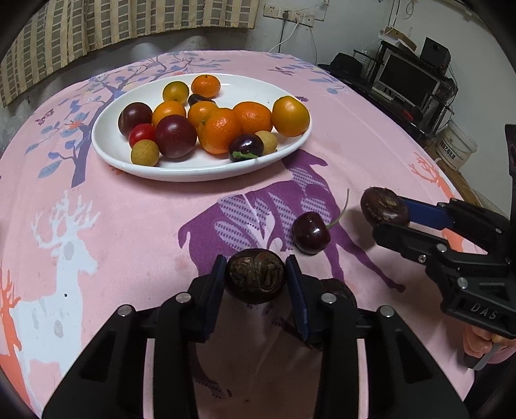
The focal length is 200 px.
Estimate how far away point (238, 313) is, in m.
0.112
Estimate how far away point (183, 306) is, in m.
0.071
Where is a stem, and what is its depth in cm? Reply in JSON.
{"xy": [341, 214], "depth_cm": 16.3}
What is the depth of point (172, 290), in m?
0.113
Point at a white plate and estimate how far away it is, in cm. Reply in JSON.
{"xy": [110, 144], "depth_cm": 15.4}
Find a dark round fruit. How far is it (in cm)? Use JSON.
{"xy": [255, 278], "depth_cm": 10.7}
